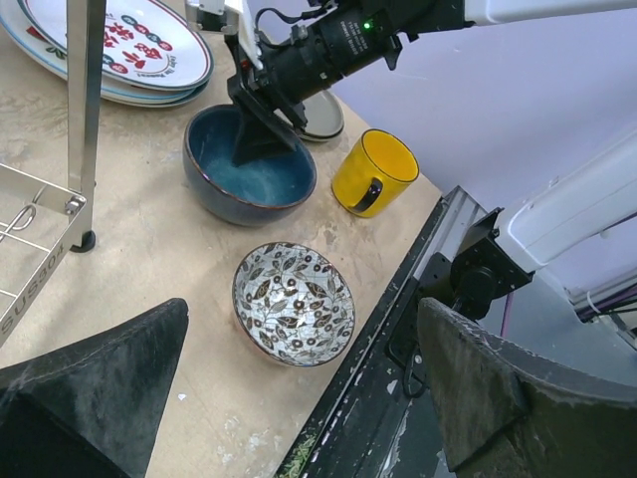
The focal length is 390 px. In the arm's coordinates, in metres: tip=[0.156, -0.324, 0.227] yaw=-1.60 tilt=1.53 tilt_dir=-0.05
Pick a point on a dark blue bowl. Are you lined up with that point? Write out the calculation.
Dark blue bowl: at (257, 193)
Going straight down, the gripper lands at: (183, 433)
Error right in the picture ≈ 0.024 m
Error up in the picture ≈ 0.257 m
Picture right, in the arm's axes = (cos(yaw), sin(yaw)) = (cos(-1.60), sin(-1.60)) = (-0.029, -1.000)
Picture up, in the arm's axes = (-sin(yaw), cos(yaw)) = (1.000, -0.029)
Move = error right × picture right + error up × picture up = 0.024 × (-0.029, -1.000) + 0.257 × (1.000, -0.029) = (0.256, -0.031) m
Goal = tip + move = (0.156, -0.324) + (0.256, -0.031) = (0.412, -0.355) m
Length of the move = √(0.256² + (-0.031)²) = 0.258 m
Lined up (within 0.02 m)? 0.258 ≥ 0.02, so no
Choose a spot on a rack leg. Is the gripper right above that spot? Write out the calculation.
Rack leg: at (92, 49)
Going straight down, the gripper lands at: (183, 433)
Error right in the picture ≈ -0.118 m
Error up in the picture ≈ 0.129 m
Picture right, in the arm's axes = (cos(yaw), sin(yaw)) = (cos(-1.60), sin(-1.60)) = (-0.029, -1.000)
Picture up, in the arm's axes = (-sin(yaw), cos(yaw)) = (1.000, -0.029)
Move = error right × picture right + error up × picture up = -0.118 × (-0.029, -1.000) + 0.129 × (1.000, -0.029) = (0.132, 0.114) m
Goal = tip + move = (0.156, -0.324) + (0.132, 0.114) = (0.288, -0.210) m
Length of the move = √(0.132² + 0.114²) = 0.174 m
Lined up (within 0.02 m)? 0.174 ≥ 0.02, so no
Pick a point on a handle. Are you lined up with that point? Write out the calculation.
Handle: at (374, 189)
Going straight down, the gripper lands at: (183, 433)
Error right in the picture ≈ 0.144 m
Error up in the picture ≈ 0.260 m
Picture right, in the arm's axes = (cos(yaw), sin(yaw)) = (cos(-1.60), sin(-1.60)) = (-0.029, -1.000)
Picture up, in the arm's axes = (-sin(yaw), cos(yaw)) = (1.000, -0.029)
Move = error right × picture right + error up × picture up = 0.144 × (-0.029, -1.000) + 0.260 × (1.000, -0.029) = (0.256, -0.152) m
Goal = tip + move = (0.156, -0.324) + (0.256, -0.152) = (0.412, -0.476) m
Length of the move = √(0.256² + (-0.152)²) = 0.298 m
Lined up (within 0.02 m)? 0.298 ≥ 0.02, so no
